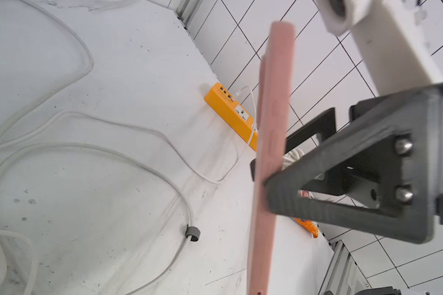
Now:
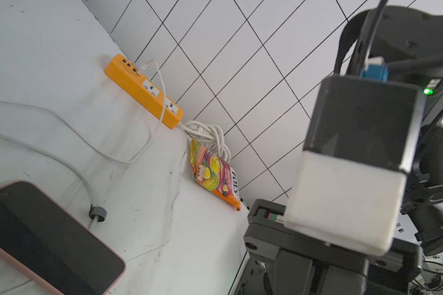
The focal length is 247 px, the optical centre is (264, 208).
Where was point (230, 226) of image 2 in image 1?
[307, 254]
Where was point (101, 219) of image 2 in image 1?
[195, 239]
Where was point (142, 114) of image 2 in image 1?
[232, 137]
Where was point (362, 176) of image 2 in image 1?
moved
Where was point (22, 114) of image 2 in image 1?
[139, 136]
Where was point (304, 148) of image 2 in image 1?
moved
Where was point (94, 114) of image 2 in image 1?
[193, 137]
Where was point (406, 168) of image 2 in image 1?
moved
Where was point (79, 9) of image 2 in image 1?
[189, 46]
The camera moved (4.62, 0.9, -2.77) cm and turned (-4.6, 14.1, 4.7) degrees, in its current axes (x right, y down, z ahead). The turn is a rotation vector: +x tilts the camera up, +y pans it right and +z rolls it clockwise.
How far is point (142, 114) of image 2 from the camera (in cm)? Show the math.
In image 1: (232, 137)
Lens distortion: small, but non-square pixels can throw off triangulation
Depth by eye ≈ 51.7 cm
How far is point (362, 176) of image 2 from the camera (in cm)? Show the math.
In image 1: it moved, so can't triangulate
Depth by eye ≈ 6.8 cm
